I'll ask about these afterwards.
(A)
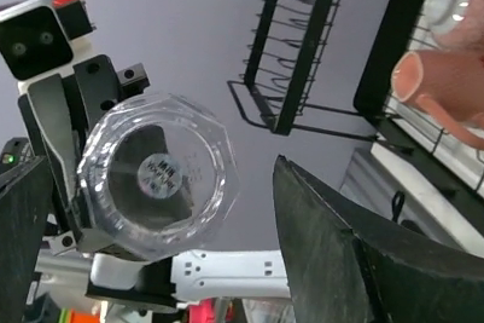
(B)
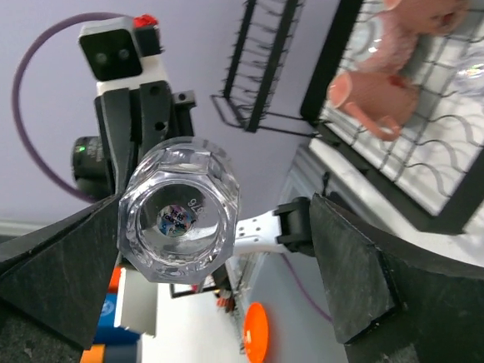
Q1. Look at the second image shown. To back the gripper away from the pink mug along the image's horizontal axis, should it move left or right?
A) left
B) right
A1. A)

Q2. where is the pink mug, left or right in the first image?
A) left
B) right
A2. B)

